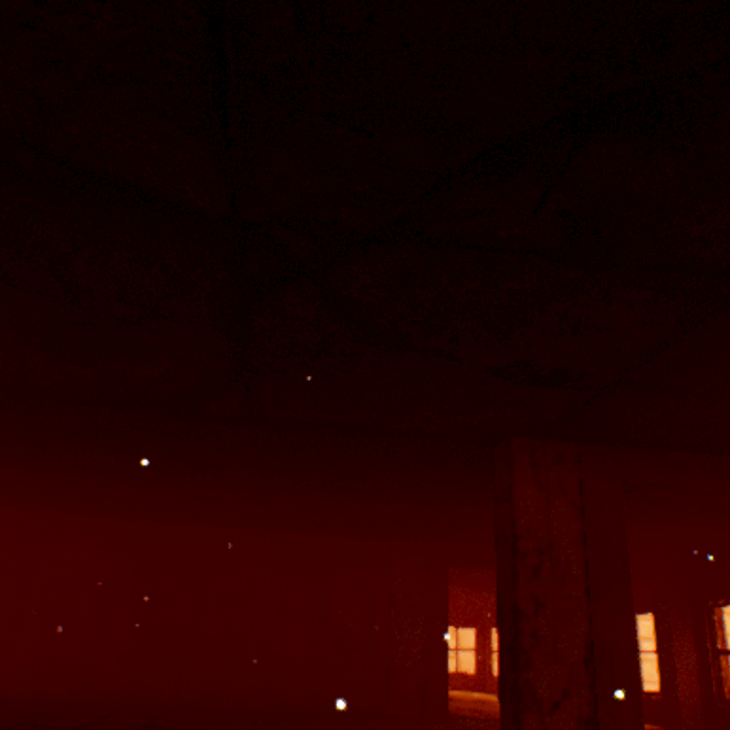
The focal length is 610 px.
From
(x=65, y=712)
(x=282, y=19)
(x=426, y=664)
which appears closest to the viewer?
(x=282, y=19)

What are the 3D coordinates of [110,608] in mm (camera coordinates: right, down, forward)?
(-3830, 3644, 8405)

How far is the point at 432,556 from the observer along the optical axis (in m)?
9.54

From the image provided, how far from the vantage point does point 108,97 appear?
2168mm

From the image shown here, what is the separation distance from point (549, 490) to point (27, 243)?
410 cm

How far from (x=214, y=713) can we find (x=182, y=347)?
5.46 meters

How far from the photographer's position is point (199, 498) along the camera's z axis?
25.0 ft

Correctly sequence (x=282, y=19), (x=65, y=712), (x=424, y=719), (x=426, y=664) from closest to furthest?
1. (x=282, y=19)
2. (x=65, y=712)
3. (x=424, y=719)
4. (x=426, y=664)

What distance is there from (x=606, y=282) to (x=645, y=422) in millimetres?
2042

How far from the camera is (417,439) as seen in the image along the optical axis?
209 inches

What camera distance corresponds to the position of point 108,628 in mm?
8267

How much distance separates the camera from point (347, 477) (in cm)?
646

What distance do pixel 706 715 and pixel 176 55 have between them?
1128cm

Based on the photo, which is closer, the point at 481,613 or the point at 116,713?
the point at 116,713

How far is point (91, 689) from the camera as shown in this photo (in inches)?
310

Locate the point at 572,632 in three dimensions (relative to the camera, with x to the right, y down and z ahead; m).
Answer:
(1.59, 2.07, 4.51)

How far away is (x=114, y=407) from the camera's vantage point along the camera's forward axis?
4929 mm

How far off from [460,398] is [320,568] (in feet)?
18.9

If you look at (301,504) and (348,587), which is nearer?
(301,504)

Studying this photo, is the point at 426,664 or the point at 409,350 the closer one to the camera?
the point at 409,350

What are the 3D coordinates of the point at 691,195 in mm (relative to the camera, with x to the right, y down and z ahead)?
(1298, -651, 2665)

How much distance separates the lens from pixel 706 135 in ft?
7.91

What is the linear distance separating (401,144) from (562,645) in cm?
387
